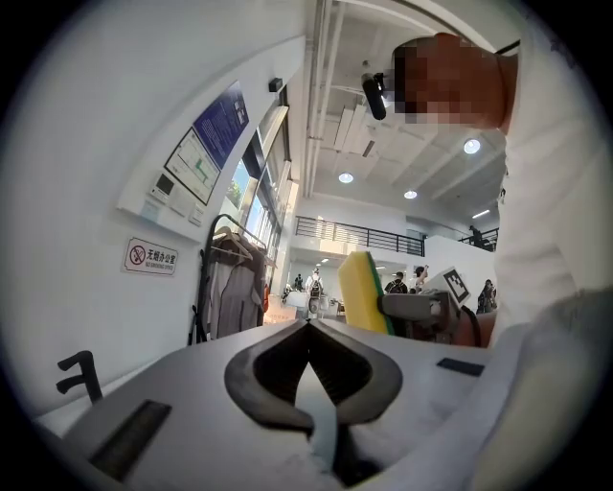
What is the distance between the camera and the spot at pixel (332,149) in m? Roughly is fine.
~4.1 meters.
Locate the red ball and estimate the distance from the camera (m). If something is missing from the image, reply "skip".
skip
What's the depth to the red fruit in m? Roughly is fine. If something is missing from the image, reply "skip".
skip
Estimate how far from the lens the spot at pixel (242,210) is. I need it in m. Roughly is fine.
~1.8 meters.
